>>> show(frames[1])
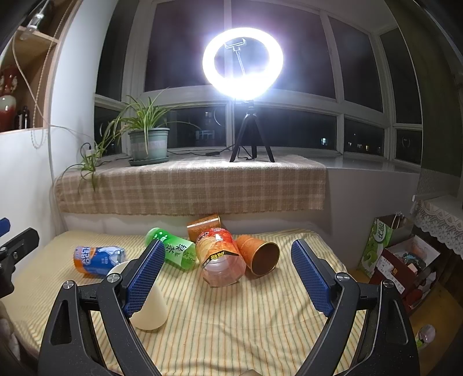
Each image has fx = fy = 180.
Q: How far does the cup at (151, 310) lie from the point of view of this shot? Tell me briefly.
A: Depth: 0.181 m.
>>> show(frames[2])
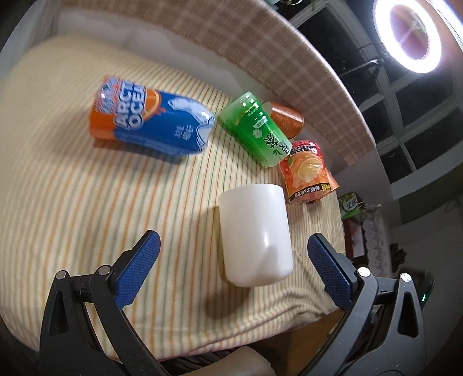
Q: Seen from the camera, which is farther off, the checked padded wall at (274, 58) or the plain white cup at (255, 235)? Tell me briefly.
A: Probably the checked padded wall.
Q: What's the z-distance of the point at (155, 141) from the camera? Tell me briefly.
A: Depth: 0.150 m.
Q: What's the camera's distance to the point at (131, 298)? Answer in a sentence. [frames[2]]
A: I'd say 0.063 m.
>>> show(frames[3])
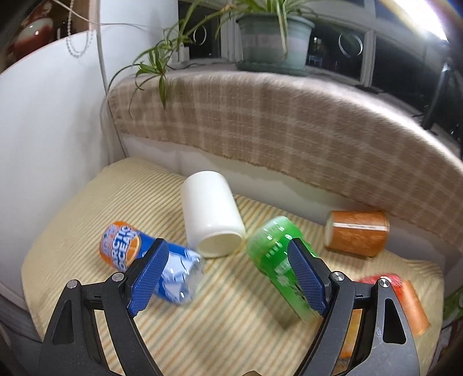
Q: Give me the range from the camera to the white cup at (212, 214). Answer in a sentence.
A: It's roughly 0.188 m from the lens.
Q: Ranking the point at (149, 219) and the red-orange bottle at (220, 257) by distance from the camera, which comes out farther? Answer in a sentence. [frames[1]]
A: The point at (149, 219) is further.
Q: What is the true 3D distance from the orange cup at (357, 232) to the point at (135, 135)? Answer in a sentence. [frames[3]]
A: That's roughly 0.466 m.
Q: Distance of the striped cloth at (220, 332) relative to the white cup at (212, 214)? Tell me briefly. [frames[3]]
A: Looks like 0.135 m.
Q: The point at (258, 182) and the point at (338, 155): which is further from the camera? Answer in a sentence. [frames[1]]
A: The farther one is the point at (338, 155).
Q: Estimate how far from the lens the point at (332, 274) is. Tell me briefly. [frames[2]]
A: 0.070 m from the camera.
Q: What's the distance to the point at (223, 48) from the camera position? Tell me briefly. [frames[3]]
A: Depth: 0.703 m.
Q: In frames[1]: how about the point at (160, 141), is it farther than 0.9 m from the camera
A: Nope
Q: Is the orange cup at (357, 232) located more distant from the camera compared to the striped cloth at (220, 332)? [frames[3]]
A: Yep
